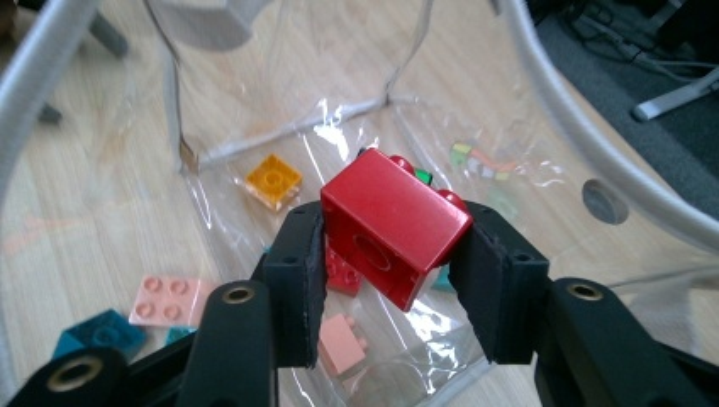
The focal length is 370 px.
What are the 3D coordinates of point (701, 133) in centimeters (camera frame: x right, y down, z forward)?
(132.1, -27.6, 141.0)

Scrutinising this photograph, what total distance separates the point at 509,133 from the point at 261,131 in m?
0.242

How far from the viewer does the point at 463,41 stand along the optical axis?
0.422m

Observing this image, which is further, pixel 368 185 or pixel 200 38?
pixel 200 38

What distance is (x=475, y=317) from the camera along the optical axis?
84mm

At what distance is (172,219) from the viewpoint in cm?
27.3

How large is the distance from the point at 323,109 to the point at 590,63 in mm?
1586

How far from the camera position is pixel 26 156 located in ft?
0.907

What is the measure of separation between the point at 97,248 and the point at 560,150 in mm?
415

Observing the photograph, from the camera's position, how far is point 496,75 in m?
0.406

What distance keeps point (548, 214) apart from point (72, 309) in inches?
14.83

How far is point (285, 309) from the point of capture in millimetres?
73

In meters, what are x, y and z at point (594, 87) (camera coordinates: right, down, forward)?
(0.924, -0.459, 1.429)

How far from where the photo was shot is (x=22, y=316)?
0.231 metres

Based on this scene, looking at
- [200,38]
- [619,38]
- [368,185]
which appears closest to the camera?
[368,185]

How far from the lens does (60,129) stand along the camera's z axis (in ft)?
0.953

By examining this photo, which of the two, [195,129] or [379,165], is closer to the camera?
[379,165]
